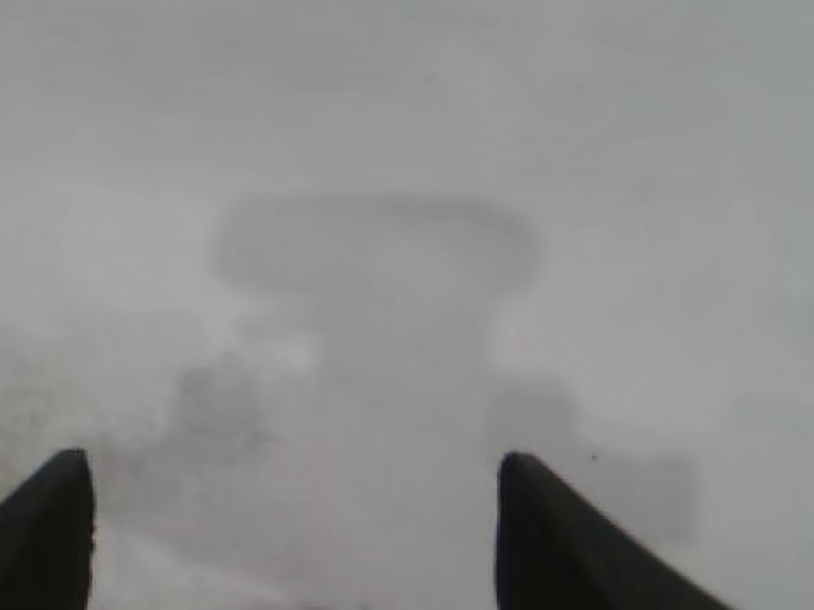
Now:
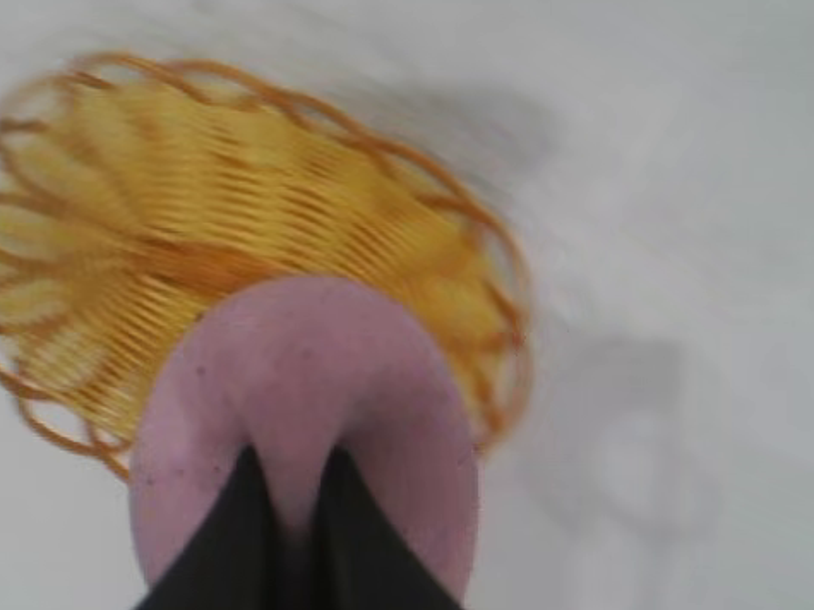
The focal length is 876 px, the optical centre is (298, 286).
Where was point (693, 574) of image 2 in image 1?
out of view
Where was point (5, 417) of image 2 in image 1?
out of view
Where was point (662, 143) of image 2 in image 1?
[153, 378]
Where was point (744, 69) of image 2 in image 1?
[207, 283]
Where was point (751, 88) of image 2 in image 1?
[219, 299]
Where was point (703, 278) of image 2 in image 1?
[236, 507]
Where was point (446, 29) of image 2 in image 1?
out of view
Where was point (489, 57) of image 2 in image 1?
out of view
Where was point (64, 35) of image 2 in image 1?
out of view
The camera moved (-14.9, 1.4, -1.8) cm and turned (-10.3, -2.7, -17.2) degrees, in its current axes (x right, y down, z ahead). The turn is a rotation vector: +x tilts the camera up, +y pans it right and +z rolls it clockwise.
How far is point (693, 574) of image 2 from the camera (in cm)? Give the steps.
In image 1: out of view, so can't triangulate
Estimated depth ≈ 28.8 cm
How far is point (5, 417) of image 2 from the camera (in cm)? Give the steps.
In image 1: out of view, so can't triangulate
Estimated depth ≈ 32.7 cm
